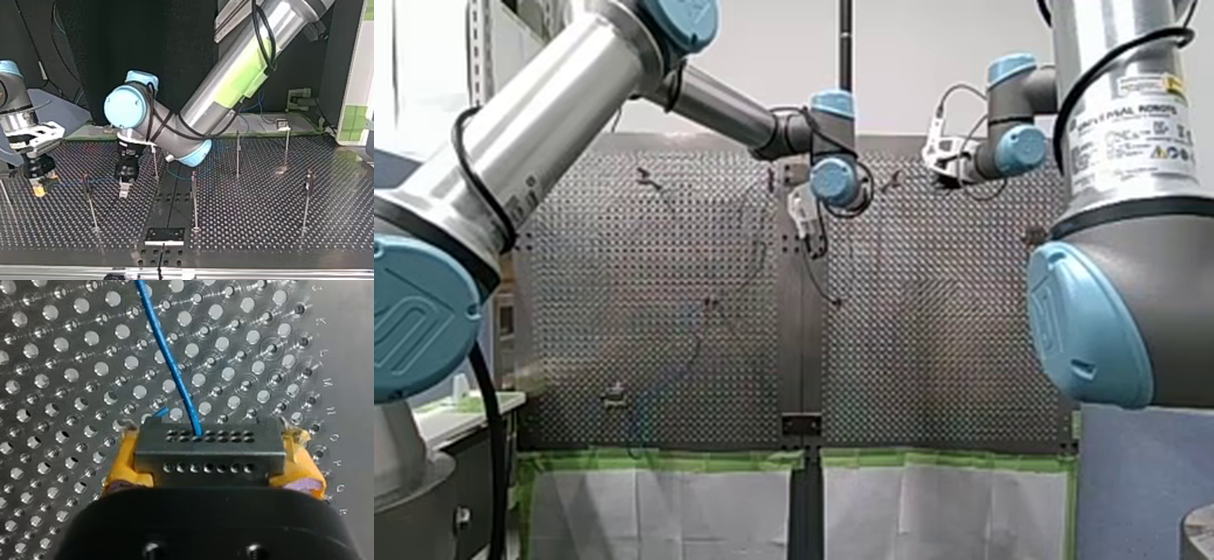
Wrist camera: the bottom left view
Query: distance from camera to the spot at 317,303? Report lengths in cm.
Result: 25.1 centimeters
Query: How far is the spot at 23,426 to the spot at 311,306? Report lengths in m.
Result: 0.206 meters
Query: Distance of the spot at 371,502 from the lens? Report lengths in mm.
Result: 296 millimeters
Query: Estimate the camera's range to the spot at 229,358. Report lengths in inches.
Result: 10.4 inches
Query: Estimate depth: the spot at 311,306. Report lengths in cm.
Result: 25.2 centimeters
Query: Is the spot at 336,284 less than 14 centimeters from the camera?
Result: nope
